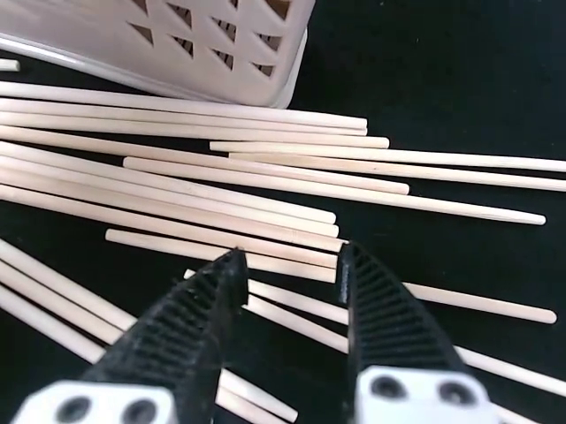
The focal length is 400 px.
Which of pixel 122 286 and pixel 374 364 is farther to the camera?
pixel 122 286

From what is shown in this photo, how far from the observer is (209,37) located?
0.484 ft

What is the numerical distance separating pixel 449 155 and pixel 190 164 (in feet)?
0.40

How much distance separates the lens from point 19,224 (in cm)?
15.6

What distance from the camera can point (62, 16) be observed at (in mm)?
154

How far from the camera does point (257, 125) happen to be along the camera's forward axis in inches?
7.10

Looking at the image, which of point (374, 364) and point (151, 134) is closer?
point (374, 364)

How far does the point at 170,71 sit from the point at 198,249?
0.08 m

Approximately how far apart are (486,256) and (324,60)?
122 millimetres

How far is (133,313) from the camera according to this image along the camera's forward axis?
152 mm

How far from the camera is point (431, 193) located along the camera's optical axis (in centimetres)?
18.7

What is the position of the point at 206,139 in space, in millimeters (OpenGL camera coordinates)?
(-32, 30, -178)

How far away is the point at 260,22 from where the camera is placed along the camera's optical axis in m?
0.13

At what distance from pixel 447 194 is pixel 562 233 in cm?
5.9

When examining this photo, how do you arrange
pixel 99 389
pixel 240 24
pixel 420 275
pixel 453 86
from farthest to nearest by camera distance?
pixel 453 86 > pixel 420 275 > pixel 240 24 > pixel 99 389

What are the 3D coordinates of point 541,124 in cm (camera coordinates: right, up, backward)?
(13.7, 4.2, -21.0)

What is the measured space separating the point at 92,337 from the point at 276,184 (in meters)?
0.09

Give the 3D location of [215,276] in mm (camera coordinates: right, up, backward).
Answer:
(-18, -20, -114)

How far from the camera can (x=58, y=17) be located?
155mm

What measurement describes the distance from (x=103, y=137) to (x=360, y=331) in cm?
13.7

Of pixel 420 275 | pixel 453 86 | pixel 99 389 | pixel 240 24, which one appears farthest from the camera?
pixel 453 86

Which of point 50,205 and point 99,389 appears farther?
point 50,205

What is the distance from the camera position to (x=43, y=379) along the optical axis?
5.47 inches
